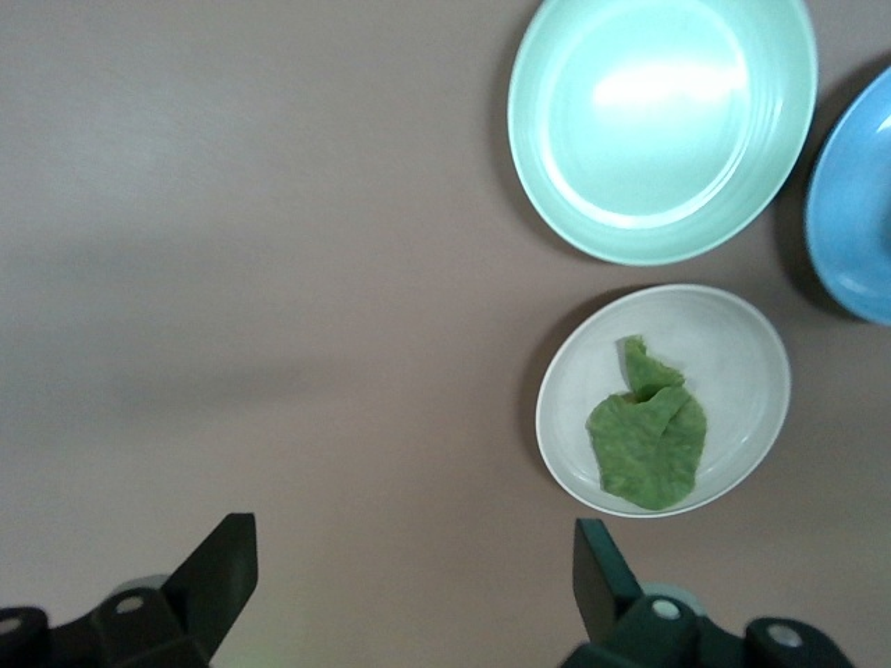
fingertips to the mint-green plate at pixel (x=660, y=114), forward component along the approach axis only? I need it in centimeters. That'd be 21.7 cm.
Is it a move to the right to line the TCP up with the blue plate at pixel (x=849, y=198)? Yes
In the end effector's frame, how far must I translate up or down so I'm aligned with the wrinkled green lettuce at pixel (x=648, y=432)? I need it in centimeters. Shift 3.4 cm down.
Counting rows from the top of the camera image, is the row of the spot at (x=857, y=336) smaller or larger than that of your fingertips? The row number is smaller for the spot at (x=857, y=336).
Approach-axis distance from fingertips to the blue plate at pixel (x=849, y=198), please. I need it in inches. Roughly 8.9 in.
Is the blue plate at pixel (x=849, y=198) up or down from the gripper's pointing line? In the gripper's frame, the vertical direction toward the blue plate at pixel (x=849, y=198) is up.
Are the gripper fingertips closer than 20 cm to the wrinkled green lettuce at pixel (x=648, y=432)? No
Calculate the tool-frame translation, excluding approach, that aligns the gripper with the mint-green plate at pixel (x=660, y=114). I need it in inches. It's 6.0 in to the right and 7.7 in up in the gripper's frame.
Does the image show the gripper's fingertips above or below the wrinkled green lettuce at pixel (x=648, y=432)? The gripper's fingertips appear below the wrinkled green lettuce at pixel (x=648, y=432) in the image.
